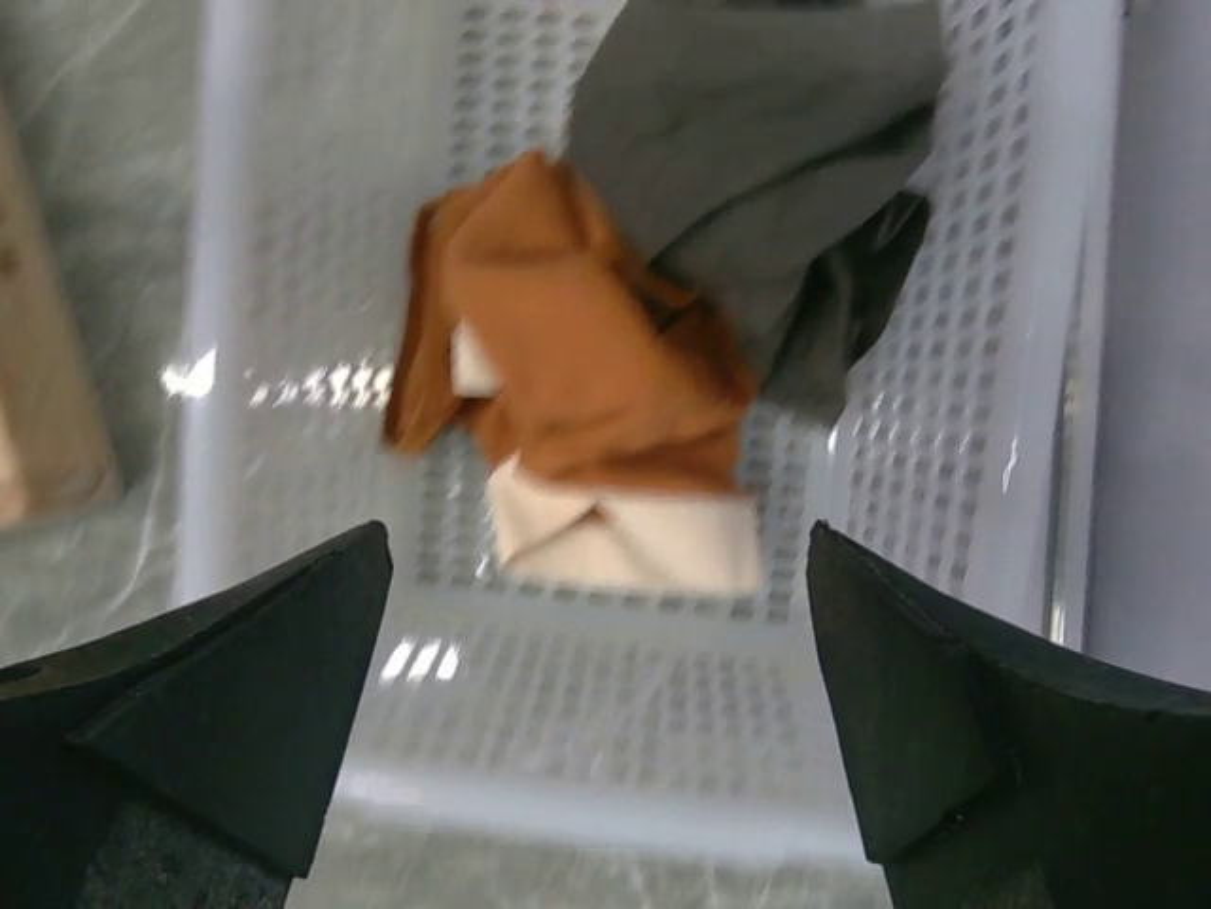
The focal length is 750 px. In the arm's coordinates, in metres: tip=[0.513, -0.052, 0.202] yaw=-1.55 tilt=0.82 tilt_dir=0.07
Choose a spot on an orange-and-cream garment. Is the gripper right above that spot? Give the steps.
Orange-and-cream garment: pixel (587, 381)
Where the gripper would land: (630, 478)
Offset right in the picture ~ -0.013 m
Offset up in the picture ~ 0.036 m
Picture right, in the arm's axes = (cos(yaw), sin(yaw)) = (cos(-1.55), sin(-1.55)) = (0.021, -1.000)
Picture up, in the arm's axes = (-sin(yaw), cos(yaw)) = (1.000, 0.021)
Move = offset right * picture right + offset up * picture up = -0.013 * (0.021, -1.000) + 0.036 * (1.000, 0.021) = (0.036, 0.014) m
Goal = tip + move = (0.513, -0.052) + (0.036, 0.014) = (0.549, -0.038) m
Length of the move = sqrt(0.036**2 + 0.014**2) = 0.039 m
Lined up (within 0.02 m)? 0.039 >= 0.02, so no
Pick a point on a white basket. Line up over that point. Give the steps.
White basket: pixel (1053, 379)
Where the gripper would land: (630, 478)
Offset right in the picture ~ 0.132 m
Offset up in the picture ~ 0.036 m
Picture right, in the arm's axes = (cos(yaw), sin(yaw)) = (cos(-1.55), sin(-1.55)) = (0.021, -1.000)
Picture up, in the arm's axes = (-sin(yaw), cos(yaw)) = (1.000, 0.021)
Move = offset right * picture right + offset up * picture up = 0.132 * (0.021, -1.000) + 0.036 * (1.000, 0.021) = (0.039, -0.131) m
Goal = tip + move = (0.513, -0.052) + (0.039, -0.131) = (0.552, -0.183) m
Length of the move = sqrt(0.039**2 + (-0.131)**2) = 0.137 m
Lined up to begin with (within 0.02 m)? 0.137 >= 0.02, so no
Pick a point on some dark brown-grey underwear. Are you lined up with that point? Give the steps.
Dark brown-grey underwear: pixel (759, 152)
Where the gripper would land: (630, 478)
Offset right in the picture ~ 0.042 m
Offset up in the picture ~ 0.107 m
Picture right, in the arm's axes = (cos(yaw), sin(yaw)) = (cos(-1.55), sin(-1.55)) = (0.021, -1.000)
Picture up, in the arm's axes = (-sin(yaw), cos(yaw)) = (1.000, 0.021)
Move = offset right * picture right + offset up * picture up = 0.042 * (0.021, -1.000) + 0.107 * (1.000, 0.021) = (0.108, -0.040) m
Goal = tip + move = (0.513, -0.052) + (0.108, -0.040) = (0.621, -0.092) m
Length of the move = sqrt(0.108**2 + (-0.040)**2) = 0.115 m
Lined up (within 0.02 m)? 0.115 >= 0.02, so no
